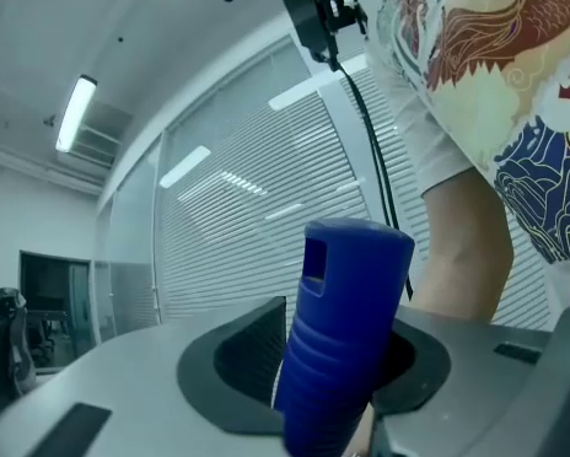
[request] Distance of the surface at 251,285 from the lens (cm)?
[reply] 69.1 cm
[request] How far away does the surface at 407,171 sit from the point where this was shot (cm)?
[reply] 45.4 cm
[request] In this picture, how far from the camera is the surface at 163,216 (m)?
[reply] 1.103 m
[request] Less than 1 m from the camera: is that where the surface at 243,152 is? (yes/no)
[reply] yes
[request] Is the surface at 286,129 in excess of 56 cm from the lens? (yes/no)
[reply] yes
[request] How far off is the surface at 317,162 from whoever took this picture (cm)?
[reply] 61.1 cm
